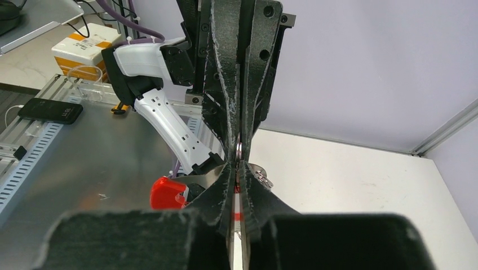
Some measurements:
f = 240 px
**Which is closest to the camera between the box seen at (76, 52) and the phone seen at (44, 109)?**
The phone.

**Next: overall length of the phone seen at (44, 109). Use mm.**
152 millimeters.

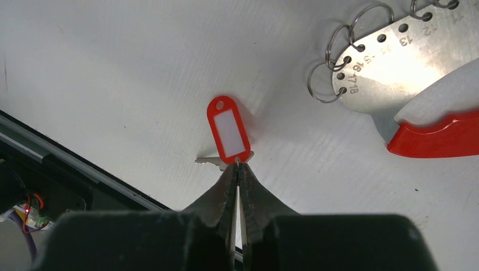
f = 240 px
**Next: overall length of the red plastic key tag seen at (225, 121). Use mm.**
43 millimeters.

